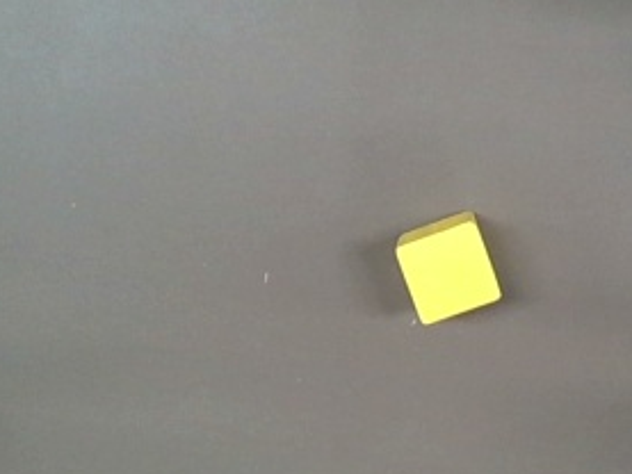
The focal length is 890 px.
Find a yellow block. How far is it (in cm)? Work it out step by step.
Location: (446, 260)
Opposite edges: (431, 223), (462, 311)
Size in the image = sqrt((462 - 431)^2 + (311 - 223)^2) = 93 px
Physical size: about 5.4 cm
Distance = focal length * physical size / size in the image = 890 * 5.4 / 93 = 51.7 cm
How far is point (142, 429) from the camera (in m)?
0.579
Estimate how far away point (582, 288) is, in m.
0.560
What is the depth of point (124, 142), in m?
0.554
